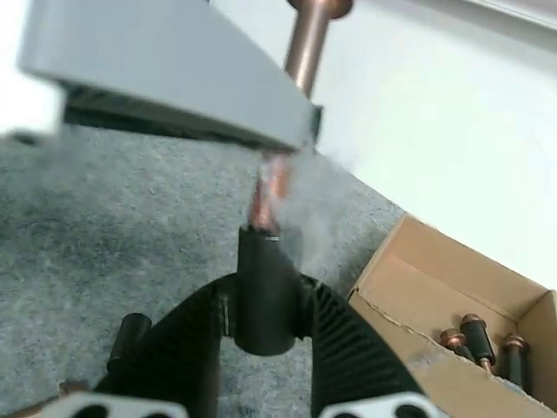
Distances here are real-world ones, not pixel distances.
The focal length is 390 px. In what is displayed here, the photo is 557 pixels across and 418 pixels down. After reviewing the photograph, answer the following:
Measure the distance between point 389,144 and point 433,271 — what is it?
190 mm

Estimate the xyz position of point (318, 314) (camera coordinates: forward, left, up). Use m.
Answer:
(0.108, -0.008, -0.029)

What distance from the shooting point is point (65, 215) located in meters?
0.316

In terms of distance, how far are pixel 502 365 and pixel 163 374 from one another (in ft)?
1.039

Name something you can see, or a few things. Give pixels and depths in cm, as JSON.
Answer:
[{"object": "black cylindrical sleeve", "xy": [261, 279], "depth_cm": 10.3}]

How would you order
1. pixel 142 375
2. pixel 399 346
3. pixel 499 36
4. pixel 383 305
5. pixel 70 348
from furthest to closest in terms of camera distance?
pixel 499 36, pixel 383 305, pixel 399 346, pixel 70 348, pixel 142 375

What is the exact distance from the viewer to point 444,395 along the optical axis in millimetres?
262

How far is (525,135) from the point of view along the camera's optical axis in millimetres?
410

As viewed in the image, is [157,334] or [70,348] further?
[70,348]

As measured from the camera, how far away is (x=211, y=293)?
0.356ft

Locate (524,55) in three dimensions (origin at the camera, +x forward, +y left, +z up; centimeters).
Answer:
(39.6, -23.8, 15.5)

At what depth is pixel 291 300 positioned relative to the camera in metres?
0.110

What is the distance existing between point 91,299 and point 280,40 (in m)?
0.484

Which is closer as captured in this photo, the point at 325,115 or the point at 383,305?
the point at 383,305

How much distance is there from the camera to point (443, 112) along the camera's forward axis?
46.0 cm

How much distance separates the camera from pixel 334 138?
570 millimetres

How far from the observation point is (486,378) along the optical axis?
0.241 meters

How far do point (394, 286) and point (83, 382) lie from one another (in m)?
0.261
